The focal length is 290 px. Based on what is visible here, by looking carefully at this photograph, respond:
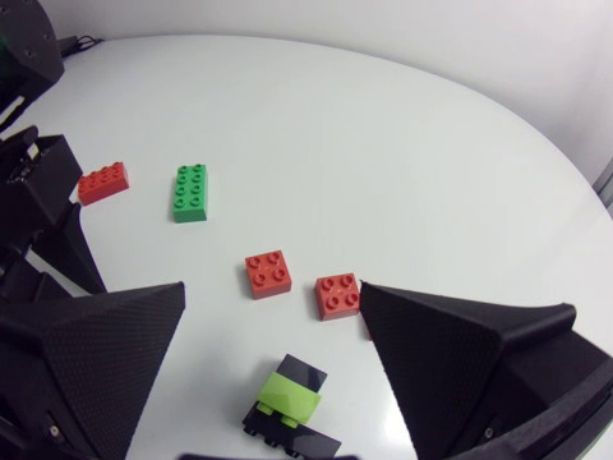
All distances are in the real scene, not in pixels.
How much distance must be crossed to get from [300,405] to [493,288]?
233mm

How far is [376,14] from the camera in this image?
518 mm

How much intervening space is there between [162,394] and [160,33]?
912 mm

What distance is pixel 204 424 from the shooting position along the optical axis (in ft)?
0.557

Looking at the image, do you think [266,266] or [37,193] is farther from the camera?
[266,266]

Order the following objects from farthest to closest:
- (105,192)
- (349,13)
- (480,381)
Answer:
1. (349,13)
2. (105,192)
3. (480,381)

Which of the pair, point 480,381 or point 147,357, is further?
point 147,357

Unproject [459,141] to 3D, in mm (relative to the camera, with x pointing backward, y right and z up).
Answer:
(-408, 250, 138)

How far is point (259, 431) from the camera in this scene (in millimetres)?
148

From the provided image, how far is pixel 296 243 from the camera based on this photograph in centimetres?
27.1

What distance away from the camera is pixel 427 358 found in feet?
0.228

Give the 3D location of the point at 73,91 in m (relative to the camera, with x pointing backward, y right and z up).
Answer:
(-0.441, -0.518, 0.310)

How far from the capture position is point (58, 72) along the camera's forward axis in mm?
87

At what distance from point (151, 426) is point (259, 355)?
106mm

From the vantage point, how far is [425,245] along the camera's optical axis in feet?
0.930

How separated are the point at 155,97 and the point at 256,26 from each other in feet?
1.229

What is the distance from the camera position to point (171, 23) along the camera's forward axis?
615 mm

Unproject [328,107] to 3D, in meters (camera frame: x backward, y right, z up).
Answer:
(-0.417, 0.037, 0.185)

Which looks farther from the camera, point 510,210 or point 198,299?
point 510,210

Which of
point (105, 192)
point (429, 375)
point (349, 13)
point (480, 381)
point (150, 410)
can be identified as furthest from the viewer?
point (349, 13)

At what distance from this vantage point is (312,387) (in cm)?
17.0

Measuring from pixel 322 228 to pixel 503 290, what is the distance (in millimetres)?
214

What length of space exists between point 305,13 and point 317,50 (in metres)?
0.108
